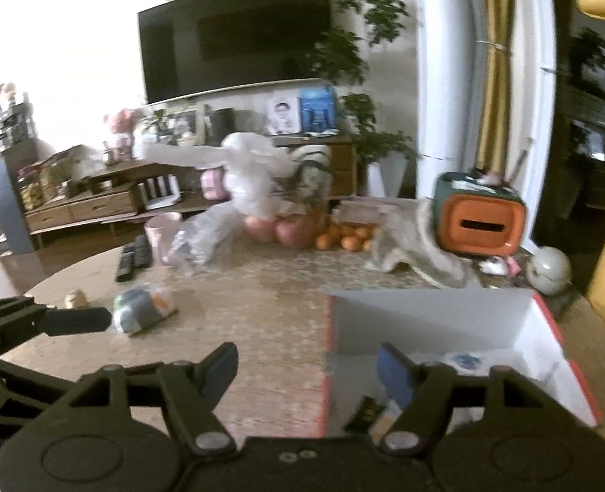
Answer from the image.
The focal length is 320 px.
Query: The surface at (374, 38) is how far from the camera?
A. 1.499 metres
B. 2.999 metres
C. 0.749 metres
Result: A
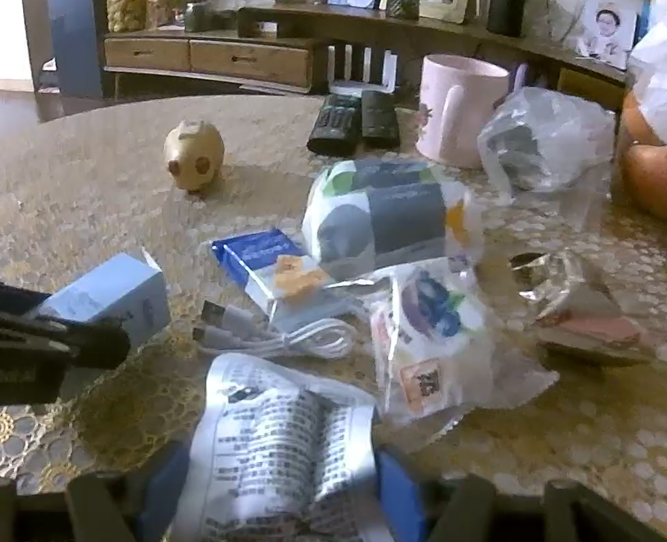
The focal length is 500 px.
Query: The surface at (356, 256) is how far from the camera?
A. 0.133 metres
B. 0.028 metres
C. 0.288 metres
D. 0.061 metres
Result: C
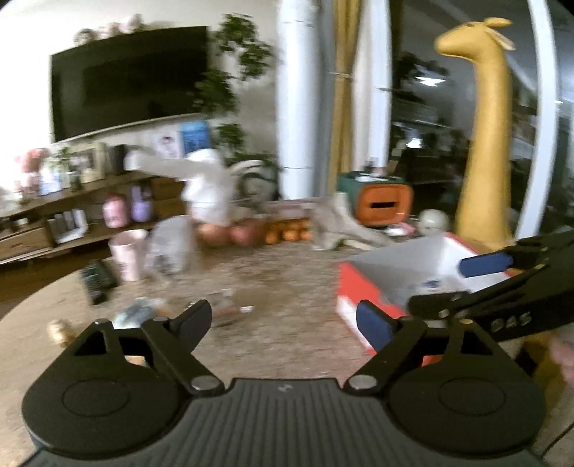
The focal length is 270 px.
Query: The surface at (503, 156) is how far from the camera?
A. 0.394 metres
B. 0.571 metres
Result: B
